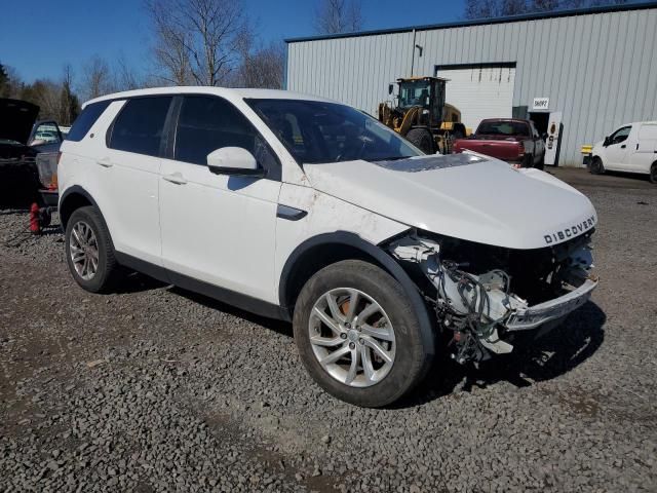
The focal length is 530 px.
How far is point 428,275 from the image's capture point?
2.74 meters

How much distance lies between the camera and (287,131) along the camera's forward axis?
3533 millimetres

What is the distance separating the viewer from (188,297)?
15.7 feet

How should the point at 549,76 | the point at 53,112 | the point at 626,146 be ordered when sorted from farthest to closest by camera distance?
the point at 53,112 > the point at 549,76 > the point at 626,146

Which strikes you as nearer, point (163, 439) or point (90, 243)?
point (163, 439)

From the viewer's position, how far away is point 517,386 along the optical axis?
3.29 metres

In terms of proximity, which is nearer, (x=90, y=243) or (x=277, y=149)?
(x=277, y=149)

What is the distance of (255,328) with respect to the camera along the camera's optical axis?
411 centimetres

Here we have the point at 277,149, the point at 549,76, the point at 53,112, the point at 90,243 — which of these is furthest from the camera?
the point at 53,112

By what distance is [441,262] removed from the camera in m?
2.78

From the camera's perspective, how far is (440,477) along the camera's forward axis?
8.06 feet

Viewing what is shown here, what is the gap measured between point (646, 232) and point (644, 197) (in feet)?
18.9

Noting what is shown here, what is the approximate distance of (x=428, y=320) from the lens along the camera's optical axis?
8.91 ft

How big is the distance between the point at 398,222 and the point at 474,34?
2487cm

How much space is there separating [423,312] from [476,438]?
2.36 ft

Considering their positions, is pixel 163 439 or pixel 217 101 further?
pixel 217 101

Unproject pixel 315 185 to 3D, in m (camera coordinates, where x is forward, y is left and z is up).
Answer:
(3.10, 0.08, 0.36)

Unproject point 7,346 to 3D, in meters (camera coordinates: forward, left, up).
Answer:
(3.76, 2.28, -0.71)

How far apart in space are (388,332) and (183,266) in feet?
5.72

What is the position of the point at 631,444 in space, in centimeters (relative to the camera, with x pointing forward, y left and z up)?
(270, -155, -101)

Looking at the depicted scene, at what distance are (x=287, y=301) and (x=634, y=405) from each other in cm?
213

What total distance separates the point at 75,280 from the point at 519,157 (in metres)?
13.7

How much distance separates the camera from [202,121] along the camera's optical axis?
12.7ft
